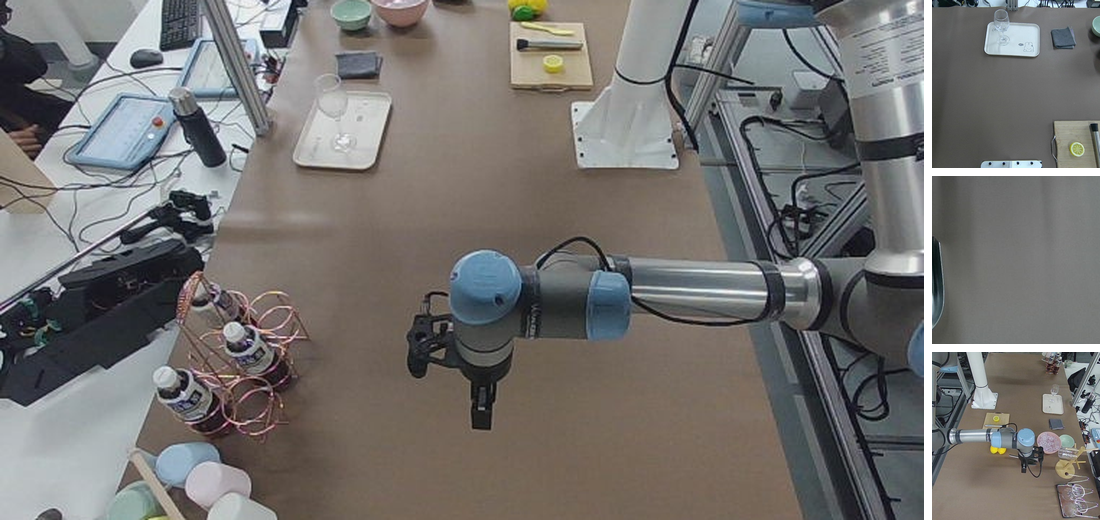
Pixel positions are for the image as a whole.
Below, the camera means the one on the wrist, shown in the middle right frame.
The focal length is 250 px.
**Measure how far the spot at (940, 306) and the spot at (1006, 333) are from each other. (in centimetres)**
10.4 cm

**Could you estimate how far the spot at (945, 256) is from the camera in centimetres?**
35.0 cm

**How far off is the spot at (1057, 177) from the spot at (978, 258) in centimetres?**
16.5 cm

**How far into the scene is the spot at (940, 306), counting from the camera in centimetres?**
31.6 cm

